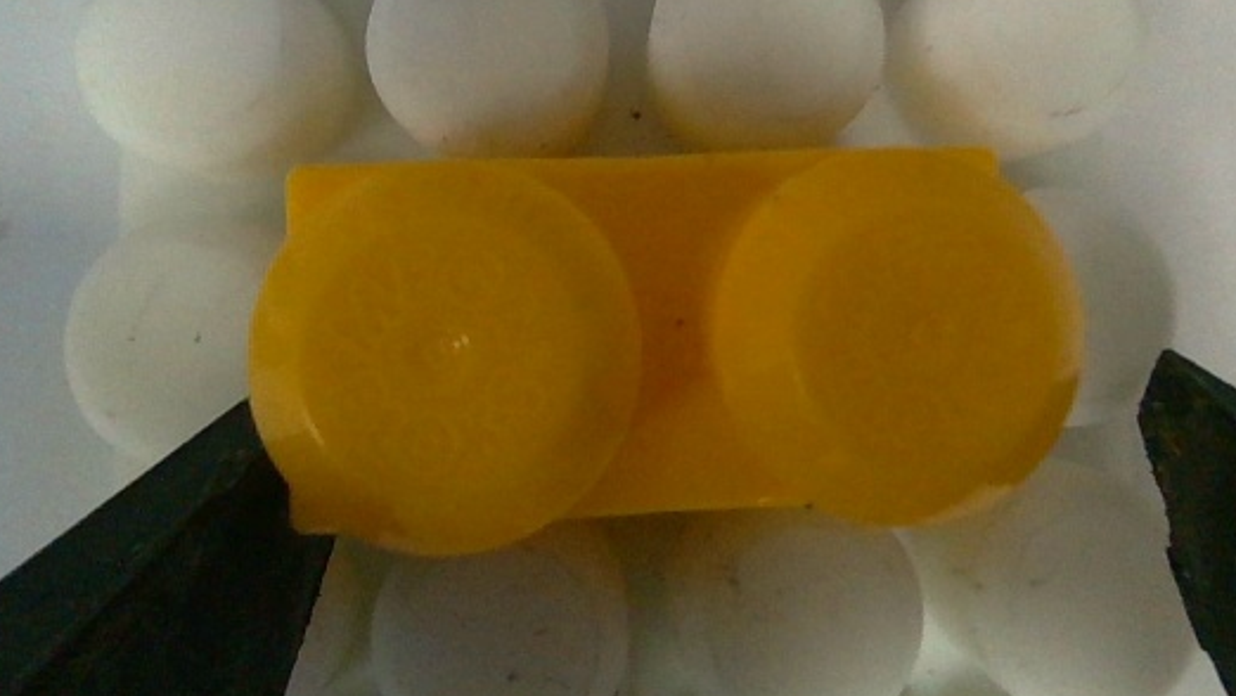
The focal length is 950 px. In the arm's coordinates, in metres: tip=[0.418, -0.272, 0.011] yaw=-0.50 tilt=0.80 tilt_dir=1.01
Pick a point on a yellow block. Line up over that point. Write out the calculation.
Yellow block: at (659, 351)
Going straight down, the gripper lands at: (740, 381)
Error right in the picture: about -0.012 m
Error up in the picture: about 0.000 m
Picture right, in the arm's axes = (cos(yaw), sin(yaw)) = (cos(-0.50), sin(-0.50)) = (0.878, -0.479)
Picture up, in the arm's axes = (-sin(yaw), cos(yaw)) = (0.479, 0.878)
Move = error right * picture right + error up * picture up = -0.012 * (0.878, -0.479) + 0.000 * (0.479, 0.878) = (-0.011, 0.006) m
Goal = tip + move = (0.418, -0.272) + (-0.011, 0.006) = (0.407, -0.266) m
Distance to move = sqrt((-0.011)^2 + 0.006^2) = 0.013 m
Lined up before the move (within 0.02 m)? 0.013 < 0.02, so yes
